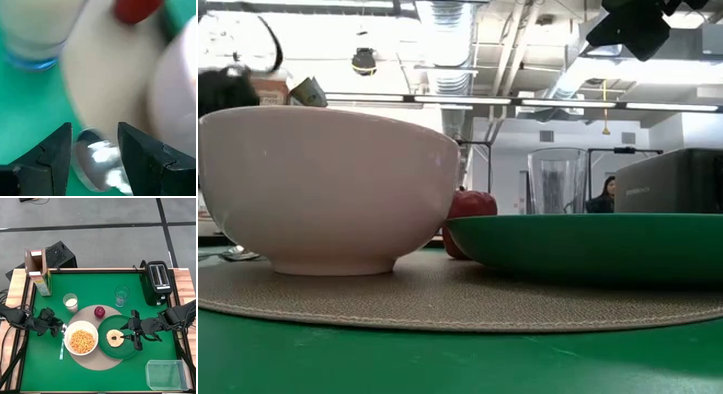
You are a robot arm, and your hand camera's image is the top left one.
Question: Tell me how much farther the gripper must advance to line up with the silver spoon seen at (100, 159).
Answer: ~1.6 in

